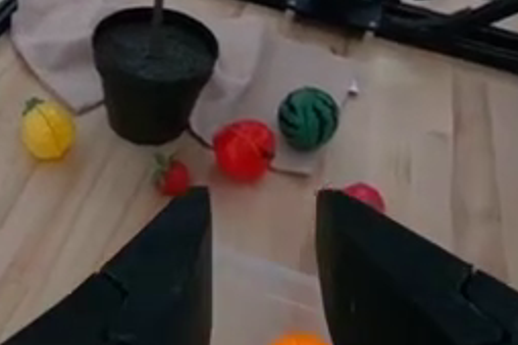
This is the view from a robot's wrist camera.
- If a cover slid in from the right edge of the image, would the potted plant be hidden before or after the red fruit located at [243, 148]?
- after
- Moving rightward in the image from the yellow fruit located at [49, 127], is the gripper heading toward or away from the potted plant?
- toward
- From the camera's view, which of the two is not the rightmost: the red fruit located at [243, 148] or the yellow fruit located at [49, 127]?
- the yellow fruit
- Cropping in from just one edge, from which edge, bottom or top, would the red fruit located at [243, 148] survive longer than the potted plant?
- top
